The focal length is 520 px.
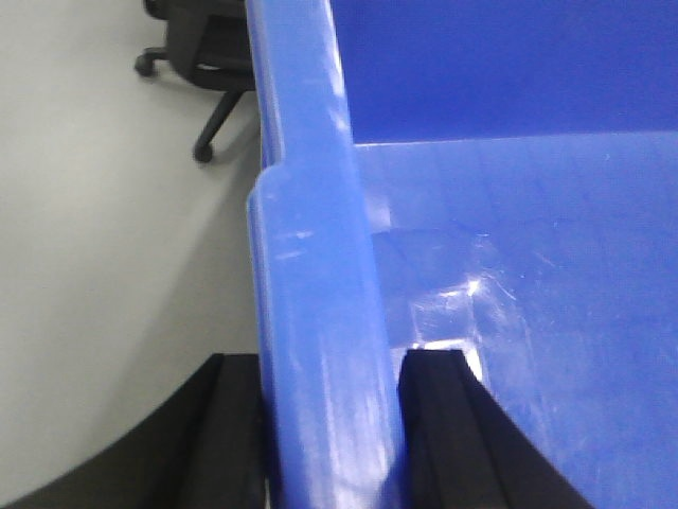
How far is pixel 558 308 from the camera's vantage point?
0.948 feet

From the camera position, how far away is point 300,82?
134 mm

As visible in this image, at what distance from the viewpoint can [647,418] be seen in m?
0.276

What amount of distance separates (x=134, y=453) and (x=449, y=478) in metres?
0.044

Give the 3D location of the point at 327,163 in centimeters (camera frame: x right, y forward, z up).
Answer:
(0.0, 12.2, 1.6)

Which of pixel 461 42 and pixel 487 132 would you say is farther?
pixel 487 132

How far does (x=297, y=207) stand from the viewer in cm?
11.5

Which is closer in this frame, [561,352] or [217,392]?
[217,392]

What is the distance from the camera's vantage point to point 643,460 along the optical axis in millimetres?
267

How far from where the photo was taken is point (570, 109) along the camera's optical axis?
306 mm

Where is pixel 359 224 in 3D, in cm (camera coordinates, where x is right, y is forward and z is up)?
(0.7, 11.6, 0.2)

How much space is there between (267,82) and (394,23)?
0.116 meters

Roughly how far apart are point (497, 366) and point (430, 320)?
4.1 centimetres

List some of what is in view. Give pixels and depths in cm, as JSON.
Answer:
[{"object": "blue bin", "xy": [509, 276], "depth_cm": 29.2}]

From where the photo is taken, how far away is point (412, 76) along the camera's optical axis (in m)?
0.260

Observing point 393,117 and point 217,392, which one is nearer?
point 217,392

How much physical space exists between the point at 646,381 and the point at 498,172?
13.8 centimetres

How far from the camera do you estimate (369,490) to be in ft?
0.291
